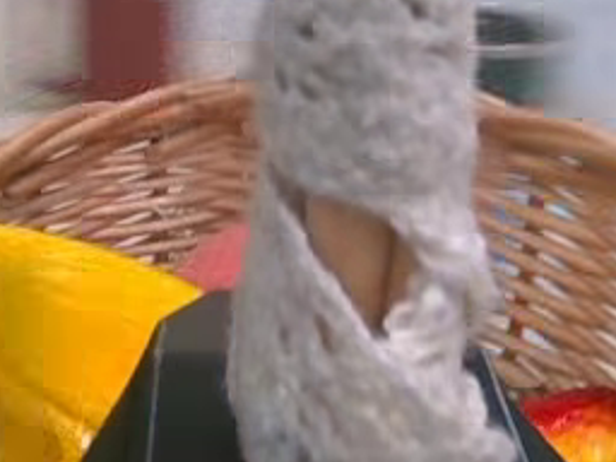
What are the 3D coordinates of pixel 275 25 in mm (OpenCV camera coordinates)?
(-2, -14, 62)

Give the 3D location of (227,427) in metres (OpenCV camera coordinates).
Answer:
(-0.006, 0.014, 0.069)

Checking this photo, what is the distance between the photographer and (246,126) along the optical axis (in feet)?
0.860

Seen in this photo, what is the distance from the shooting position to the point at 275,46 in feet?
0.205

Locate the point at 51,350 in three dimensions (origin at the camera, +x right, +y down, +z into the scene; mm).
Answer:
(-45, 21, 164)

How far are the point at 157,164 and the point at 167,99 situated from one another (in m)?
0.018

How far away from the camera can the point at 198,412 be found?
0.228 ft

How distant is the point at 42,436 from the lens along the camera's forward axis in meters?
0.161

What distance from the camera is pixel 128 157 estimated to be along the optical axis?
0.817ft

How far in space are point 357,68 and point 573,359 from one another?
0.679 feet

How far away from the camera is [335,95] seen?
0.060 m

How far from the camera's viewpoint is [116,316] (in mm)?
167

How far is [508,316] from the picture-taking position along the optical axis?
254 mm

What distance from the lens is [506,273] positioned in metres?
0.240
